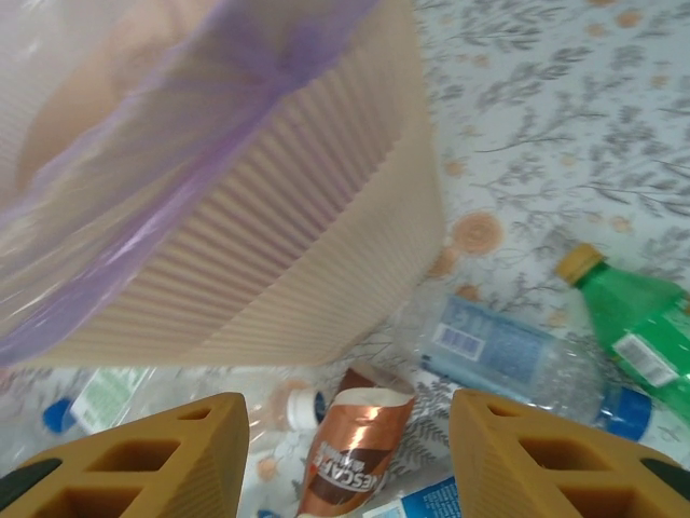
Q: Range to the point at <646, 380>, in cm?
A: 25.5
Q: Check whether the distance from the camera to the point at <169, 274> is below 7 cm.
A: No
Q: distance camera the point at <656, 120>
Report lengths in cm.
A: 33.9
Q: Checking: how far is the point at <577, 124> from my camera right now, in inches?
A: 14.1
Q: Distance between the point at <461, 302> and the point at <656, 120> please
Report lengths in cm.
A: 22.5
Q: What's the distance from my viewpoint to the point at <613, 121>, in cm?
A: 35.0
